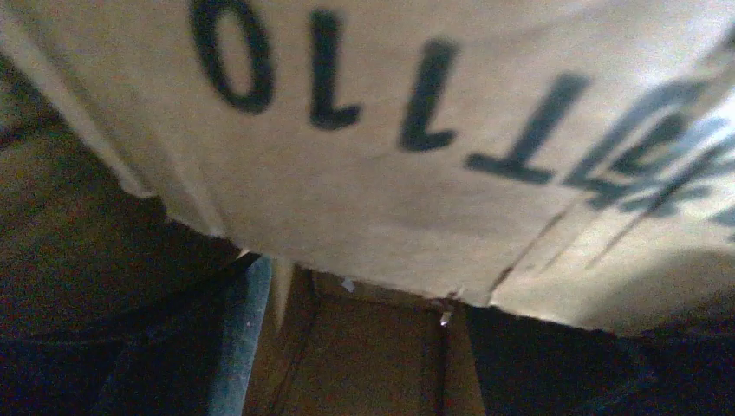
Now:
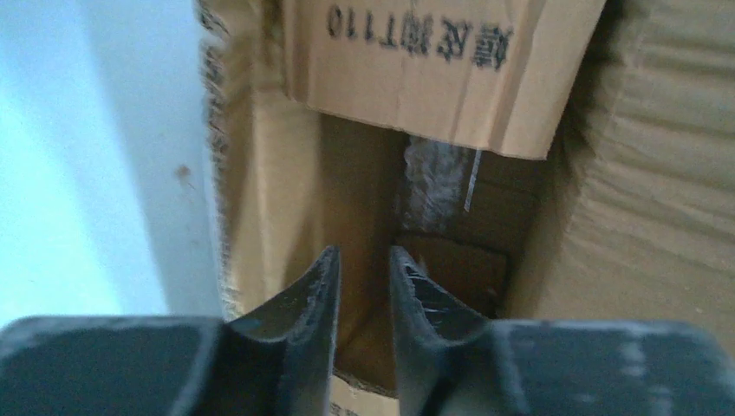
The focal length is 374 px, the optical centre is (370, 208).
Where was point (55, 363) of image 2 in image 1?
on the gripper
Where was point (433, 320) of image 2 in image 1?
on the gripper
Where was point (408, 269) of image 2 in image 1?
on the gripper
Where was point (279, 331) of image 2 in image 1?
on the gripper
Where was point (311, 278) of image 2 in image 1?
on the gripper
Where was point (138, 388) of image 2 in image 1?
on the gripper
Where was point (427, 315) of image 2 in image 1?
on the gripper
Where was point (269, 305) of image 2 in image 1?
on the gripper
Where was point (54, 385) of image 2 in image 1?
on the gripper
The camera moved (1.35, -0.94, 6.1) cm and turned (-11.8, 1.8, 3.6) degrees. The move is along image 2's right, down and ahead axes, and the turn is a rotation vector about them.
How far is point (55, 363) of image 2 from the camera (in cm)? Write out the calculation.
In image 1: it moves with the camera, so can't triangulate
Estimated depth ≈ 3.2 cm
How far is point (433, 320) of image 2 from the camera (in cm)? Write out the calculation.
In image 1: it moves with the camera, so can't triangulate
Estimated depth ≈ 7.8 cm
